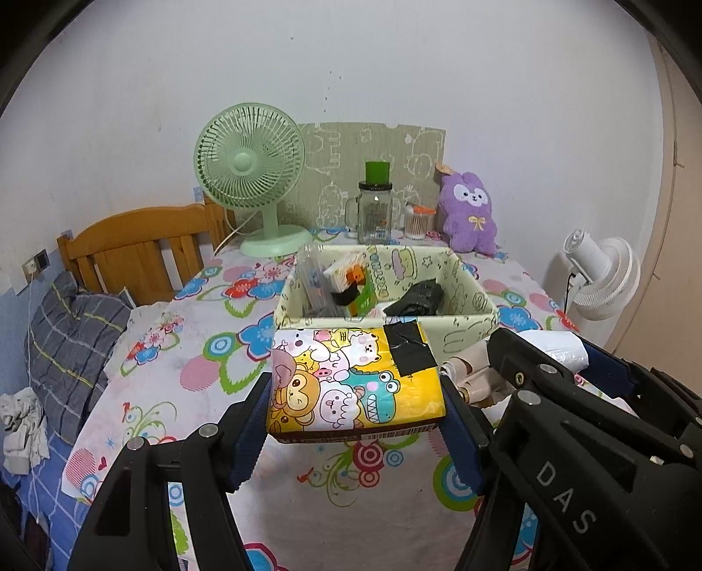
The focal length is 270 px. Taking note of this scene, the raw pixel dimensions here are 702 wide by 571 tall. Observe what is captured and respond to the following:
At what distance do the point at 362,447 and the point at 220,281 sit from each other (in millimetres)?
395

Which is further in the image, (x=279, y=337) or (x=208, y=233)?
(x=208, y=233)

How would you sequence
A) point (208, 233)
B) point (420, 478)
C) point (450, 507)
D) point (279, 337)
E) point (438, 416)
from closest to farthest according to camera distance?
point (438, 416) → point (279, 337) → point (450, 507) → point (420, 478) → point (208, 233)

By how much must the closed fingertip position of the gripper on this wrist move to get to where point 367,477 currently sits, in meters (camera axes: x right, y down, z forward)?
(0.011, 0.105, 0.060)

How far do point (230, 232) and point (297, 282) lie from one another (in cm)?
50.1

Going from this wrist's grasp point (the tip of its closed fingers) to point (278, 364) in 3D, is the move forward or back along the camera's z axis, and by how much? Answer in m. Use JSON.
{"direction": "back", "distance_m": 0.018}

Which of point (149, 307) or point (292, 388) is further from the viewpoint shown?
point (149, 307)

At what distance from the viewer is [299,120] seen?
53.6cm

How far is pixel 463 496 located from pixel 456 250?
0.513 metres

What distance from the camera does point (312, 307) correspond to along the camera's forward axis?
0.301 metres

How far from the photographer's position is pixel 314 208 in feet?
2.196

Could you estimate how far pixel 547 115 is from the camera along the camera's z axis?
47.1 cm

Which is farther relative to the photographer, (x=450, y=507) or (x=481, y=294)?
(x=481, y=294)

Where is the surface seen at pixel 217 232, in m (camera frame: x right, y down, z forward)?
(-0.368, -0.202, 0.646)

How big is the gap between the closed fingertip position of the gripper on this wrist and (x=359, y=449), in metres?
0.121

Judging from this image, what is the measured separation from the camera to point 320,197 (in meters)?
0.653

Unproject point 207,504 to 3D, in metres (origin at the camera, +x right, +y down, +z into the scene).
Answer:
(-0.034, 0.046, 0.043)

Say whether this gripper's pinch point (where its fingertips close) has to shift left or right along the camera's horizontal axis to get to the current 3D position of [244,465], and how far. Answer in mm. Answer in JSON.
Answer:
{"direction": "left", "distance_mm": 34}

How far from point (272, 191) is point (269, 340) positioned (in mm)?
287

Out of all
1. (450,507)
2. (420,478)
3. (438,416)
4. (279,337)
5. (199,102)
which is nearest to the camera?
(438,416)

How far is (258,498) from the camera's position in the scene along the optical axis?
0.168 meters

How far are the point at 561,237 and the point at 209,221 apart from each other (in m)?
1.086

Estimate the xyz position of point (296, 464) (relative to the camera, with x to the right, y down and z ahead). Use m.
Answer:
(-0.048, 0.134, 0.198)

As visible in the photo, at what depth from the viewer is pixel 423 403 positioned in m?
0.098

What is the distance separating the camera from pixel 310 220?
0.687m

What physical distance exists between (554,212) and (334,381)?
89.9 centimetres

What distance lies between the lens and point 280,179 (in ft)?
1.428
